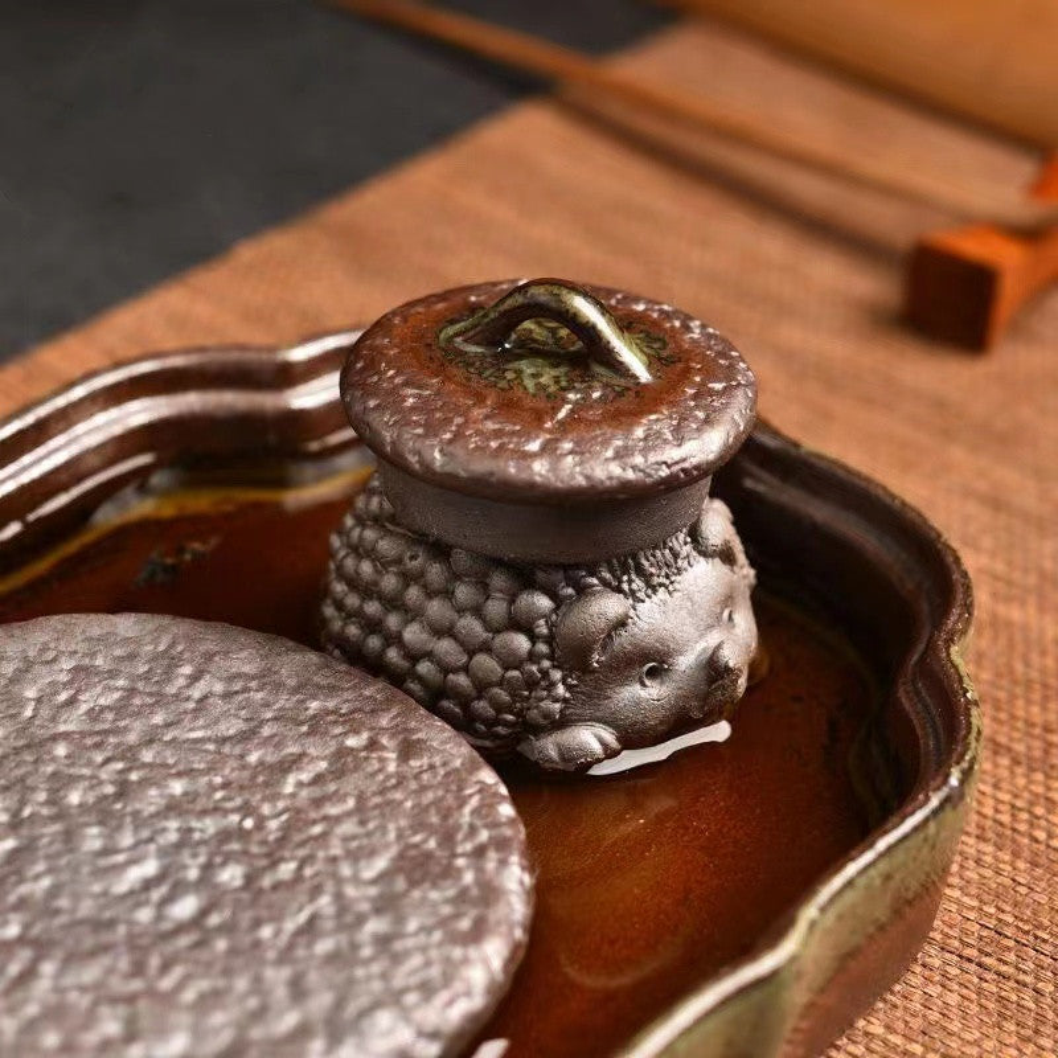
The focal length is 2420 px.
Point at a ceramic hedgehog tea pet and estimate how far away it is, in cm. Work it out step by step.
Position in the image: (545, 517)
Opposite edges: (509, 283), (585, 767)
Apparent size = sqrt((585 - 509)**2 + (767 - 283)**2) = 490 px
Physical size ~ 6.1 cm
Depth = focal length * physical size / apparent size = 2420 * 6.1 / 490 = 30.1 cm
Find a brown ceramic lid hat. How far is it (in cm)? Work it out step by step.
Position in the image: (548, 418)
Opposite edges: (345, 406), (750, 426)
Apparent size = sqrt((750 - 345)**2 + (426 - 406)**2) = 405 px
Physical size ~ 5.0 cm
Depth = focal length * physical size / apparent size = 2420 * 5.0 / 405 = 29.9 cm
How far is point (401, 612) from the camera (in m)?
0.310
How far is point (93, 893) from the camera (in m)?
0.274
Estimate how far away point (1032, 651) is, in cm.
39.1
